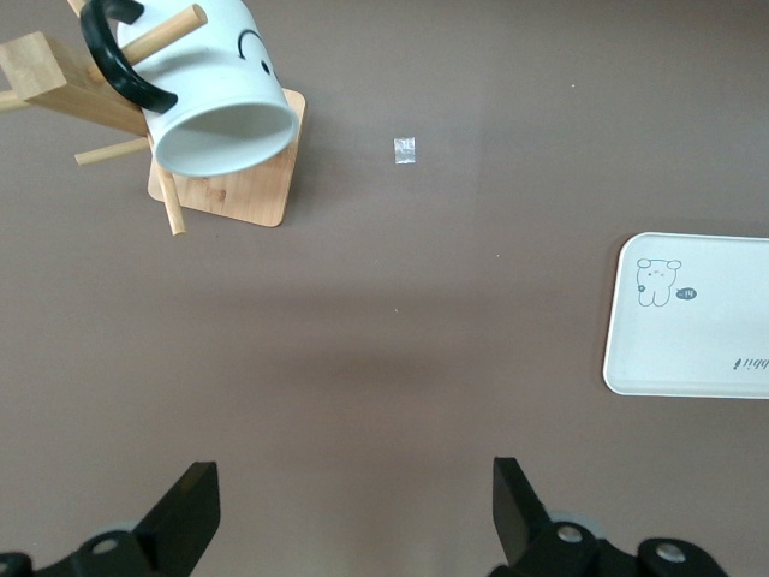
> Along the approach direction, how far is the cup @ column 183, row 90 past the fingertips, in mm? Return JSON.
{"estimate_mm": 115}
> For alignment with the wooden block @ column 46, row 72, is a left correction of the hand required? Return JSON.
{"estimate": true}
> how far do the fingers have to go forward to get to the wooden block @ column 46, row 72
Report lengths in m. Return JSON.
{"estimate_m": 0.076}
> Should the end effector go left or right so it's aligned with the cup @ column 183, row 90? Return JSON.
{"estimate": "left"}
